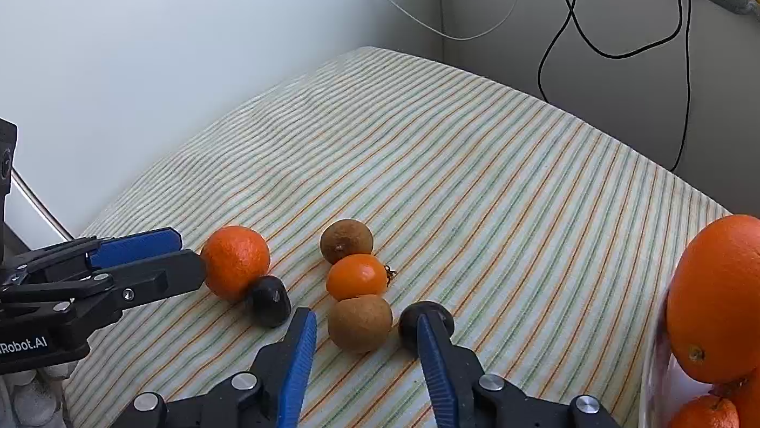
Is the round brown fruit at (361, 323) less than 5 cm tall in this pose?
Yes.

